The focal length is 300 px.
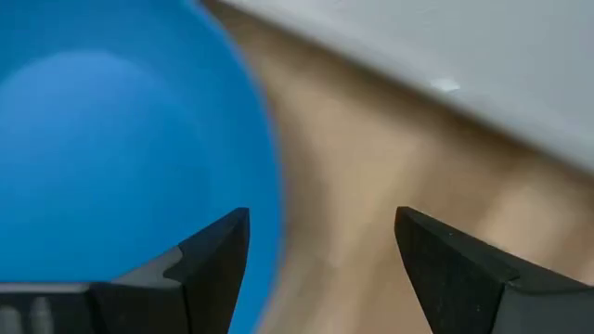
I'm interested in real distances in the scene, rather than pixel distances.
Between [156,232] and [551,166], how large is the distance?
19.6 cm

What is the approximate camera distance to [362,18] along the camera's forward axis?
0.146 m

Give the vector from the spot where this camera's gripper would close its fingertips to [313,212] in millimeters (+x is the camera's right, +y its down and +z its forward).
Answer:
(-3, 3, 43)

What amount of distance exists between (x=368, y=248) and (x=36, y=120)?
0.677ft

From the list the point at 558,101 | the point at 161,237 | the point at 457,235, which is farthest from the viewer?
the point at 161,237

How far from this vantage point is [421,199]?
145mm

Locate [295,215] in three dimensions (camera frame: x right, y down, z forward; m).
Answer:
(-0.002, 0.024, 0.154)

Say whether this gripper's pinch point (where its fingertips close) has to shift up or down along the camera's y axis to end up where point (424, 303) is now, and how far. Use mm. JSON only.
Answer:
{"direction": "down", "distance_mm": 20}

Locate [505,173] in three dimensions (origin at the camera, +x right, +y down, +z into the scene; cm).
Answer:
(9.6, 0.2, 13.9)

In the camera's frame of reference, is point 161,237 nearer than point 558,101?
No

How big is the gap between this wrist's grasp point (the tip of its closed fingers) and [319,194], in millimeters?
44

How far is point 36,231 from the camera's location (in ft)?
0.577

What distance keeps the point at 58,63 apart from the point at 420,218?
213 millimetres

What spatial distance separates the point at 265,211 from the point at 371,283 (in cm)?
6.3

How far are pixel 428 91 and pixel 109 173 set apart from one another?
0.175 metres

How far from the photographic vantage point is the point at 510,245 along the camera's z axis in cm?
13.8

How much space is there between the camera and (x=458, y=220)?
0.142 meters

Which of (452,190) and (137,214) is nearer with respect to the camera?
(452,190)

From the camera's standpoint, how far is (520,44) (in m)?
0.137

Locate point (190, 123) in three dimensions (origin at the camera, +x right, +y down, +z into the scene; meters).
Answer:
(-0.059, -0.025, 0.163)

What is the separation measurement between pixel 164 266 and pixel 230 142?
99 mm

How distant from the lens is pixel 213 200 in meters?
0.159

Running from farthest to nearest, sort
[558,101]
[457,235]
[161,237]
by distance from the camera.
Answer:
[161,237]
[558,101]
[457,235]

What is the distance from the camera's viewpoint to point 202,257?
6.8 cm

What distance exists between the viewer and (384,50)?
14.0cm

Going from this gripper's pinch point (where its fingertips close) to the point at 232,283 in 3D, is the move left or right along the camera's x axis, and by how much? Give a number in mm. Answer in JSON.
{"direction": "left", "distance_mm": 29}
